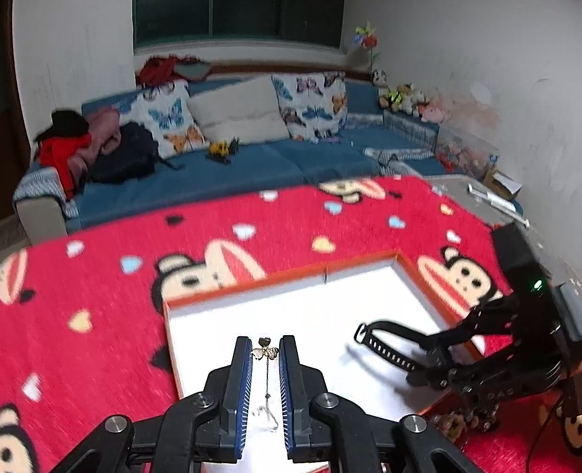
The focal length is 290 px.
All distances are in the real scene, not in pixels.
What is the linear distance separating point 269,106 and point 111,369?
5.838ft

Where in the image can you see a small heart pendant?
(269, 351)

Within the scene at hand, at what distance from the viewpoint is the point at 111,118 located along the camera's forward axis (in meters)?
1.181

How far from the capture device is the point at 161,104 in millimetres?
1394

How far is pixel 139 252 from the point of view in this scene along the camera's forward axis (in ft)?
1.171

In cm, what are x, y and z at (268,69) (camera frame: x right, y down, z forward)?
(-14.5, -127.3, 191.0)

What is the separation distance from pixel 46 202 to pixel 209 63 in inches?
54.45

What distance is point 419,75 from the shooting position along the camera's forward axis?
6.428ft

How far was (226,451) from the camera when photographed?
0.190 feet

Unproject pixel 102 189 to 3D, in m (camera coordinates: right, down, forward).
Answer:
(-0.836, -0.236, 1.082)

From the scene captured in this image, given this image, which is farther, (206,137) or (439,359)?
(206,137)

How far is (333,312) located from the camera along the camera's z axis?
314 mm

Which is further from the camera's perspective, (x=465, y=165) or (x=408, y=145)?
(x=408, y=145)

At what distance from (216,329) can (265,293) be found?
0.221 feet

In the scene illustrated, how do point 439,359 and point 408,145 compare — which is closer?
point 439,359

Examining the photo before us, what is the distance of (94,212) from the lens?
3.179 ft

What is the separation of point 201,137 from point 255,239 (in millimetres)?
1352

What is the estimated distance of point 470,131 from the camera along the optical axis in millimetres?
1750
